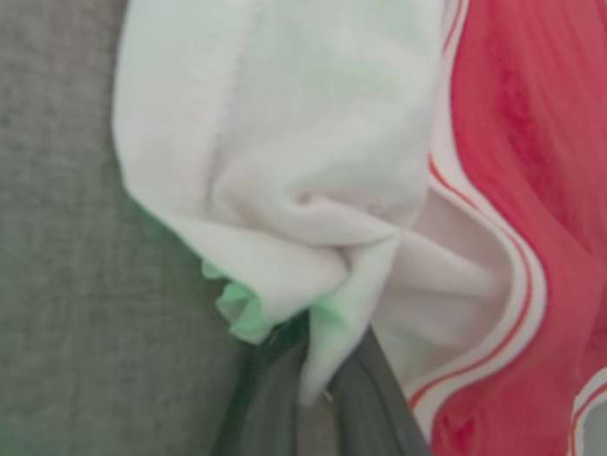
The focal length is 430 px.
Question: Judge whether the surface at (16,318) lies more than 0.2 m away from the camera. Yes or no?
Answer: No

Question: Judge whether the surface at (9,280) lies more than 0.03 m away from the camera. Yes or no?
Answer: Yes

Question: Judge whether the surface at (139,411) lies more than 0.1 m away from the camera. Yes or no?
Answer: No

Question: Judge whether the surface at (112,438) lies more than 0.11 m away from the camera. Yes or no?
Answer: No

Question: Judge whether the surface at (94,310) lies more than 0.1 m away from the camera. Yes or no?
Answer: No

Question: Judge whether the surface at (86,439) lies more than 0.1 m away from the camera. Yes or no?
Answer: No

